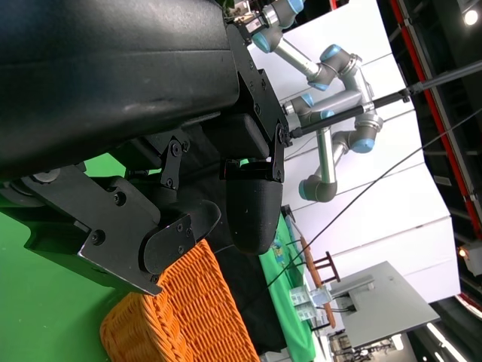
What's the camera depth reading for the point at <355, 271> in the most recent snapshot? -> It's 77.7 inches away.
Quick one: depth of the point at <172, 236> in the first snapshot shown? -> Depth: 3.6 inches.
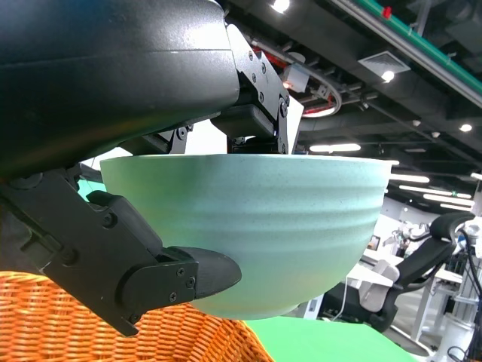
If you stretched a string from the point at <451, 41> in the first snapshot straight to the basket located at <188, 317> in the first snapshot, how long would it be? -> They're about 149.7 inches apart.
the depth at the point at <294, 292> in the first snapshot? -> I'd say 37.1 inches.
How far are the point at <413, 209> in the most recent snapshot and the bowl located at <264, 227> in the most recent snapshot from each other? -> About 265.3 inches.
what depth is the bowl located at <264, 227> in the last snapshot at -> Estimated at 4.3 inches.
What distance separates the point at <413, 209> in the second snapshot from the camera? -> I'd say 232.9 inches.
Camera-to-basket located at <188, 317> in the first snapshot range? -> It's about 16.4 inches away.
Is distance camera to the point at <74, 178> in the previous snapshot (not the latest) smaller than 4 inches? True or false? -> True
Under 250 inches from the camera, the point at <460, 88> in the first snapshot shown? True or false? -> True
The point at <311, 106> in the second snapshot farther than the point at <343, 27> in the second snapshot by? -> Around 76.7 inches deeper.
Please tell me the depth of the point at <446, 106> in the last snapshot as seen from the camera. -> The camera is 174.8 inches from the point at <446, 106> in the last snapshot.
